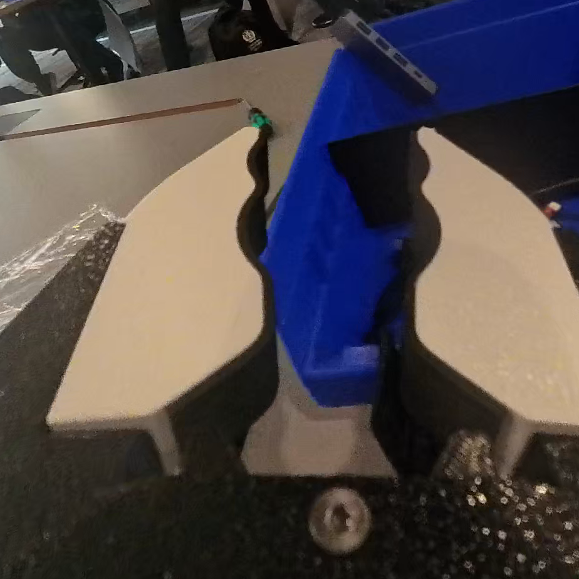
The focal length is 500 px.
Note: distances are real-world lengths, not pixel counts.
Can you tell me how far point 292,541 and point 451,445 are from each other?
0.070 feet

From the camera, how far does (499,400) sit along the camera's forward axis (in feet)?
0.222

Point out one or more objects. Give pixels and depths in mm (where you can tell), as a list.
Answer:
- grey USB hub [384, 52]: 359 mm
- black divider [547, 128]: 267 mm
- green-tipped plug [259, 121]

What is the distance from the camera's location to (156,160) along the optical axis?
0.587m

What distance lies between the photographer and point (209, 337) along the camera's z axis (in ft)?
0.254

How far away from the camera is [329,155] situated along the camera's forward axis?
0.303 metres

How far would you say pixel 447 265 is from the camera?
0.277ft

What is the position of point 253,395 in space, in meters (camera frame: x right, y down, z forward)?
(-0.005, 0.014, 0.080)

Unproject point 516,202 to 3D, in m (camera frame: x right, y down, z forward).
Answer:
(0.045, -0.018, 0.095)

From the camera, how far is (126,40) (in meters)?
2.898

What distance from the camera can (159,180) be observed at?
1.783 ft

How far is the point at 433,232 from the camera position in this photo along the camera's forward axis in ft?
0.303
